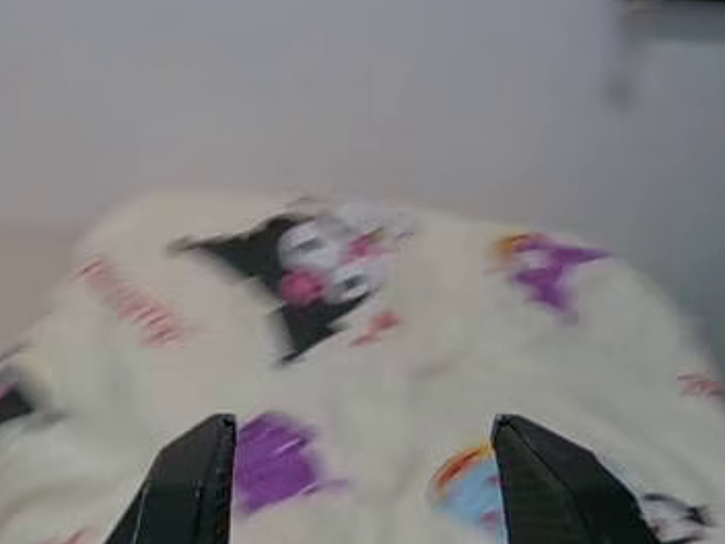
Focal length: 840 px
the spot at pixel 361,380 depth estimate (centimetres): 72.4
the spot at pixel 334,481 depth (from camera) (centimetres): 60.0
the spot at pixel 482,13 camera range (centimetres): 93.9
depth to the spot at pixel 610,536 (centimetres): 8.3
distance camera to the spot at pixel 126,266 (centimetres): 81.6
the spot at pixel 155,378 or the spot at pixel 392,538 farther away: spot at pixel 155,378
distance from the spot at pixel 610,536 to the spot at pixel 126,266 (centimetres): 77.8
